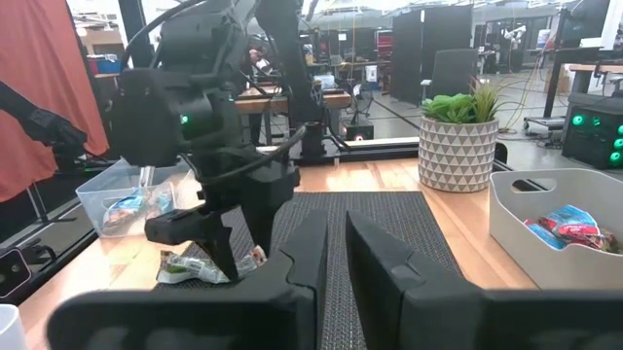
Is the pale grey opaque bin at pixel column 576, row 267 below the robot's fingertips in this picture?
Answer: Yes.
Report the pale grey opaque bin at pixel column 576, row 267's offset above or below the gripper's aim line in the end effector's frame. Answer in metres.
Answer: You'd move 0.120 metres down.
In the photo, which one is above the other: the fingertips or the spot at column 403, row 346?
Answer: The fingertips appear above the spot at column 403, row 346 in the photo.
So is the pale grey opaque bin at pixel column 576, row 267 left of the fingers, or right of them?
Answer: From what I can see, right.
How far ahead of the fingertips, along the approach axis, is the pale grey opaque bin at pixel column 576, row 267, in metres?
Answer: 0.135 metres from the fingertips.
